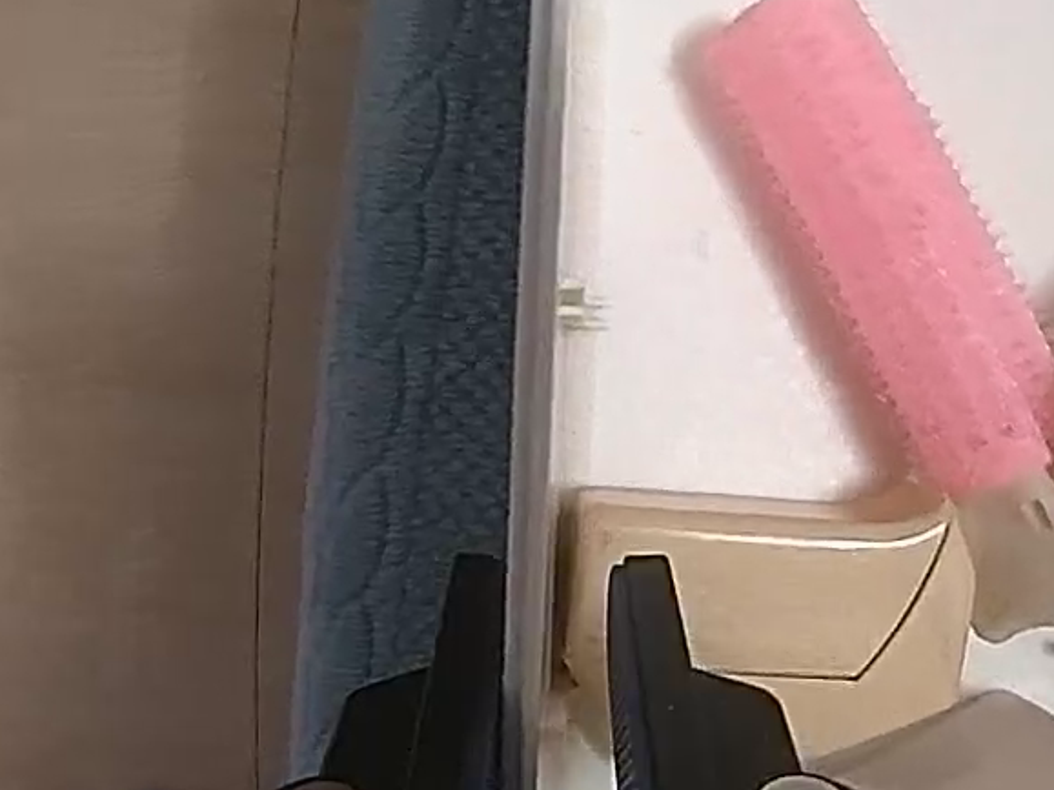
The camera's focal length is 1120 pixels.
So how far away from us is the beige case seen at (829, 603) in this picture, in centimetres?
Around 15.5 centimetres
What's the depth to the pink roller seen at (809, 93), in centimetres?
Around 16.3 centimetres
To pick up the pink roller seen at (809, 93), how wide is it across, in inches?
Around 1.1 inches
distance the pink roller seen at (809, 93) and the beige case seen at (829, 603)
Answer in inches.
Around 3.0 inches
